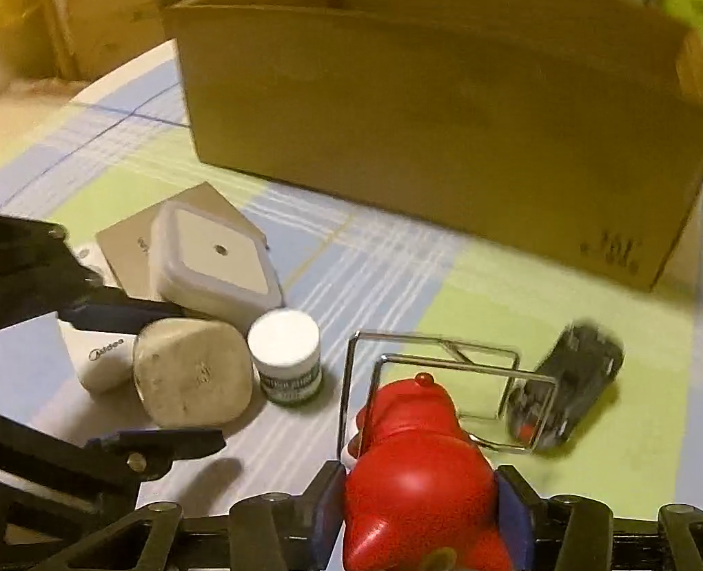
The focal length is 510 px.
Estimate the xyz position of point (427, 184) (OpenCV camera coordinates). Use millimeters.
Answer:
(44, -60, 301)

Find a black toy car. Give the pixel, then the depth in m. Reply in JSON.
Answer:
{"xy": [566, 390], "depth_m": 0.208}

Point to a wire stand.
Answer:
[467,368]

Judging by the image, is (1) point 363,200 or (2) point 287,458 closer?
(2) point 287,458

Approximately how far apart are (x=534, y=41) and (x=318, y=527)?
428 mm

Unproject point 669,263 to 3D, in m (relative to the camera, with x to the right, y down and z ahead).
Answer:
(0.208, -0.020, 0.294)

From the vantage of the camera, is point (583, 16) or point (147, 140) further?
point (147, 140)

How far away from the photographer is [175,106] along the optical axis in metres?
0.467

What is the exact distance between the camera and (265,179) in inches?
14.33

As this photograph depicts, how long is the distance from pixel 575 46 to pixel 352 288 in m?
0.296

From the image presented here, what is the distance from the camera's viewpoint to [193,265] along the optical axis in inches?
9.02

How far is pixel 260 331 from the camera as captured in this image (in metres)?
0.220

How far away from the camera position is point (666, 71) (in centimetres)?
34.7

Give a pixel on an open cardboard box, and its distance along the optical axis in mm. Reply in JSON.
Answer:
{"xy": [456, 118], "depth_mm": 260}

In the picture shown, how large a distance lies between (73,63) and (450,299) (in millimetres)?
1488

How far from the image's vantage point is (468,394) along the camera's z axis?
23.1cm

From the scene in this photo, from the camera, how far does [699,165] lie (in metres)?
0.207

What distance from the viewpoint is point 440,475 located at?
119 mm

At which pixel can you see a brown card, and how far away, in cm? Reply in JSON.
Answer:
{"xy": [125, 248], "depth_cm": 30.1}

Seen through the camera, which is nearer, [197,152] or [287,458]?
[287,458]

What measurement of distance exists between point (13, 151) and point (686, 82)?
0.600 metres
